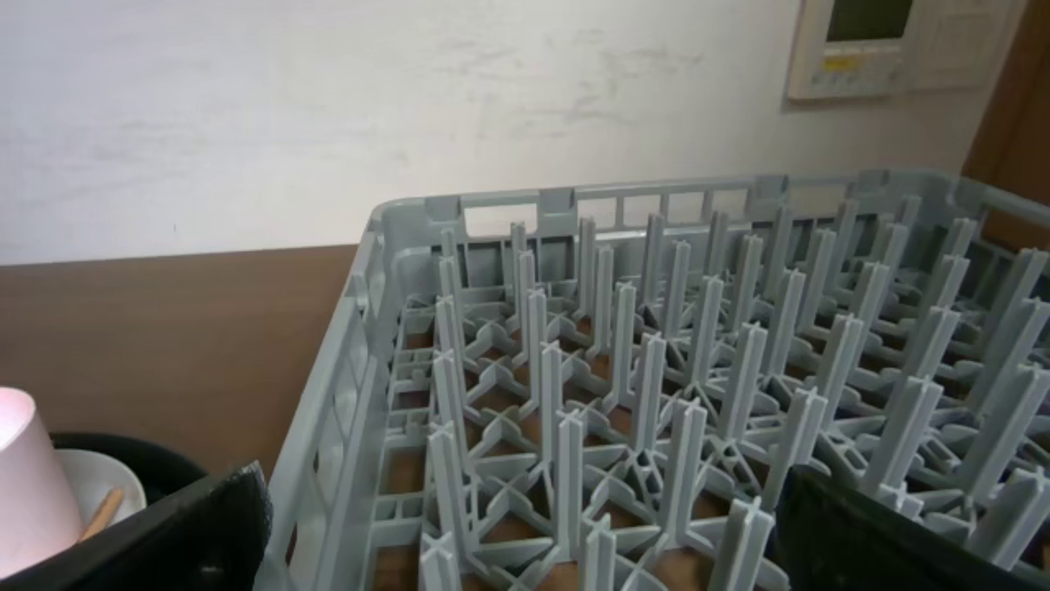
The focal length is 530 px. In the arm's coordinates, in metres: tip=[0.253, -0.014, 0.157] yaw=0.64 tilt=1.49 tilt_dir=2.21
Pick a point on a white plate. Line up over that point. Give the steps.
White plate: pixel (95, 475)
Going straight down, the gripper lands: below the image
Offset right in the image: about -0.248 m
Offset up in the image: about 0.144 m
Image right, in the arm's axes = (cos(yaw), sin(yaw)) = (cos(0.64), sin(0.64)) = (0.802, 0.597)
Image up, in the arm's axes = (-sin(yaw), cos(yaw)) = (-0.597, 0.802)
Move = offset right * image right + offset up * image up = -0.248 * (0.802, 0.597) + 0.144 * (-0.597, 0.802) = (-0.285, -0.033) m
Goal = tip + move = (0.253, -0.014) + (-0.285, -0.033) = (-0.032, -0.047) m
Distance to move = sqrt((-0.285)^2 + (-0.033)^2) = 0.287 m
Lined up already (within 0.02 m)? 0.287 >= 0.02, so no
